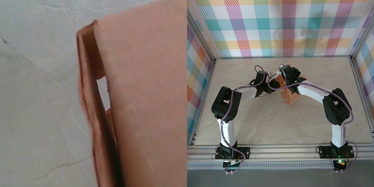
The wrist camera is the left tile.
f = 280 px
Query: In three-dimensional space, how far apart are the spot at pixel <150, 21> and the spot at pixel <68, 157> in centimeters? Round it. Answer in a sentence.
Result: A straight line from the spot at pixel <150, 21> to the spot at pixel <68, 157> would be 10 cm long.
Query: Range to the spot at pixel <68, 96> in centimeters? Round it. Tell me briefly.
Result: The depth of the spot at pixel <68, 96> is 15 cm.
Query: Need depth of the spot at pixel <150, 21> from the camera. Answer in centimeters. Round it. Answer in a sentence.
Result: The camera sees the spot at pixel <150, 21> at a depth of 6 cm.
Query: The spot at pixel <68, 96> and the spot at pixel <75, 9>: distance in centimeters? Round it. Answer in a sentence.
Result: Going straight from the spot at pixel <68, 96> to the spot at pixel <75, 9> covers 5 cm.
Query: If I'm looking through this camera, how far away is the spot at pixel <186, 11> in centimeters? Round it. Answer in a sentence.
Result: Measured from the camera, the spot at pixel <186, 11> is 6 cm away.
